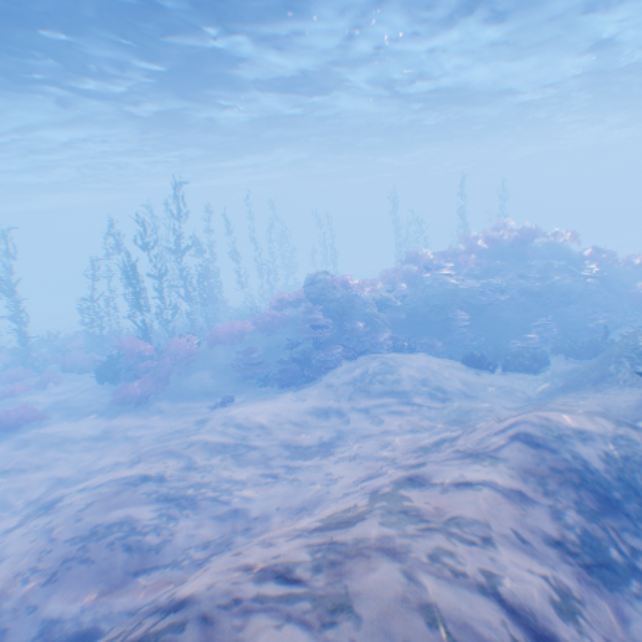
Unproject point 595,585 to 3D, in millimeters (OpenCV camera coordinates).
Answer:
(2507, 2402, 4156)

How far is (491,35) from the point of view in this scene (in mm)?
19500

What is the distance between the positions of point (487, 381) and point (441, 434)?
5246 millimetres

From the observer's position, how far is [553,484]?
5.09m

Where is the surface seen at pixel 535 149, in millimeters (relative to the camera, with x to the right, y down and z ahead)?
(28155, -22470, 59549)

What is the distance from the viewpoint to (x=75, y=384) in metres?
21.2

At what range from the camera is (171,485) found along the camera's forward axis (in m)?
8.63

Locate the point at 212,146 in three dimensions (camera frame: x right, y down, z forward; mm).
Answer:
(-8304, -13581, 36891)

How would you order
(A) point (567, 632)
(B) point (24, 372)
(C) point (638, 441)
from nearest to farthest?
(A) point (567, 632) → (C) point (638, 441) → (B) point (24, 372)

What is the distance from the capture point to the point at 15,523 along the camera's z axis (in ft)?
30.4

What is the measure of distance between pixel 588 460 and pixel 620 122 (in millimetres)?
52908

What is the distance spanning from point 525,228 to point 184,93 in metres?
17.9

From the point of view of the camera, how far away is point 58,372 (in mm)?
22329

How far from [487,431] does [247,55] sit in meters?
18.5

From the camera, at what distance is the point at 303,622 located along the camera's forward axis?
2.75m

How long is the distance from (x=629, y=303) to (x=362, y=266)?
44.5 m

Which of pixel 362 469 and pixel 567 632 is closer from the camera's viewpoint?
pixel 567 632

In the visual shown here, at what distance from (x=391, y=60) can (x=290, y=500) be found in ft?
68.2

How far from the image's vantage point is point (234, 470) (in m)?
9.16

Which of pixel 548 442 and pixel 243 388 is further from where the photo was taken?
pixel 243 388

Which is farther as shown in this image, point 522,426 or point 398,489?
point 522,426

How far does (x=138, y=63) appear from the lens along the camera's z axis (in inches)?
755

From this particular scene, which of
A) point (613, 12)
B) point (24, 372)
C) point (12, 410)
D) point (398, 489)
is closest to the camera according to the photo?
point (398, 489)
